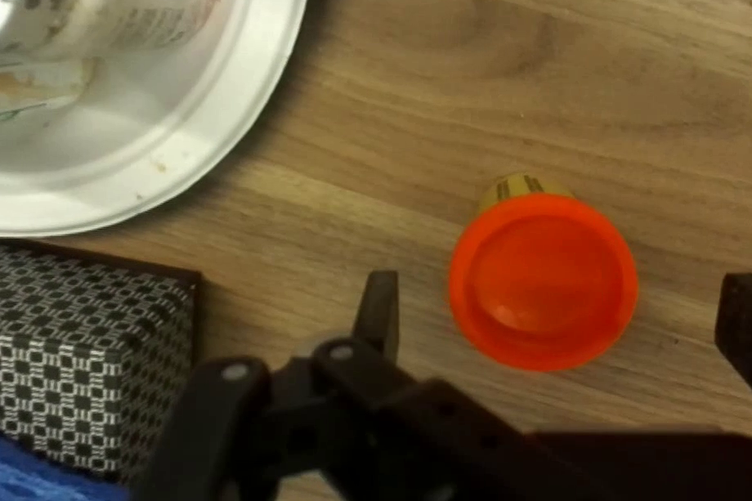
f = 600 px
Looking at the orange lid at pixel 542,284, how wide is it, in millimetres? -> roughly 52 mm
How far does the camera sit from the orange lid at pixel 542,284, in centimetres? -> roughly 16.4 cm
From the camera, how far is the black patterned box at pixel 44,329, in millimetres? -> roughly 173 mm
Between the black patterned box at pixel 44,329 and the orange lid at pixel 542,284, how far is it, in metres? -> roughly 0.143 m
